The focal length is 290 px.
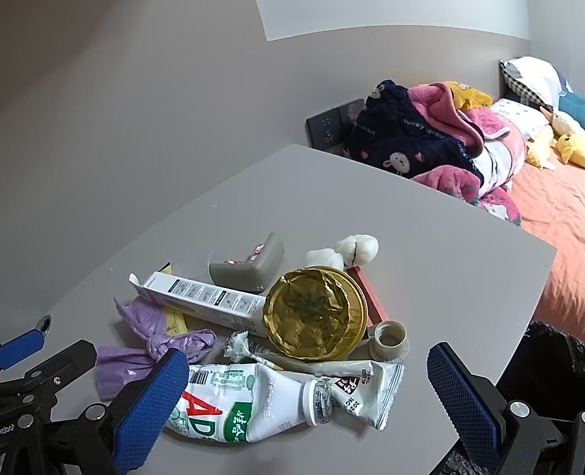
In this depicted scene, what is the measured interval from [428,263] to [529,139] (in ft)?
3.540

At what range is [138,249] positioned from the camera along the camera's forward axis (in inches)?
16.40

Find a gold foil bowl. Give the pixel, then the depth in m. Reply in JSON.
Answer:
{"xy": [315, 313], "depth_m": 0.204}

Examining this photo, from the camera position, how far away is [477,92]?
0.668 metres

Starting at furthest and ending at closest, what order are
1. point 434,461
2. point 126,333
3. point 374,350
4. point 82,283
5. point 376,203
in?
point 82,283
point 376,203
point 126,333
point 374,350
point 434,461

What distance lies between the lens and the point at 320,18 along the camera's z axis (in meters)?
0.464

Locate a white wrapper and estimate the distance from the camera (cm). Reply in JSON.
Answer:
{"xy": [369, 389], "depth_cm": 17.9}

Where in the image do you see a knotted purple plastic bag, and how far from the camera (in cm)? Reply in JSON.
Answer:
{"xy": [151, 351], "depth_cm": 21.9}

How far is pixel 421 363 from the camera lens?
0.645ft

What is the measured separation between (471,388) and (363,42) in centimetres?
70.0

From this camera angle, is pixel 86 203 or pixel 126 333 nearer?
pixel 126 333

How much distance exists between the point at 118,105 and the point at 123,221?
0.609 feet

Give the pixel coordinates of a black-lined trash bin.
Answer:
(569, 423)

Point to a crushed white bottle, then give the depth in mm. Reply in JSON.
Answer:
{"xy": [241, 404], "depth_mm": 178}

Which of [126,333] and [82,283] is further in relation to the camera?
[82,283]

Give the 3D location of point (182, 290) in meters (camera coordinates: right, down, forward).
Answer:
(-0.108, 0.049, 0.268)

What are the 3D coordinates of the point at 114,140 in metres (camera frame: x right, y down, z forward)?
(-0.264, -0.151, 0.359)

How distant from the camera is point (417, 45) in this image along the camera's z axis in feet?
2.139

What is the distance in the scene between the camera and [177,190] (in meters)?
0.462

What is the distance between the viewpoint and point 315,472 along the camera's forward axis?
0.503ft

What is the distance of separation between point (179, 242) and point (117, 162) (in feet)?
0.536

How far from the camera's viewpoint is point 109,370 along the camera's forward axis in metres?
0.224

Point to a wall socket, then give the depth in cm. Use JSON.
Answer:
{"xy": [331, 126], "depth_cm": 59.8}
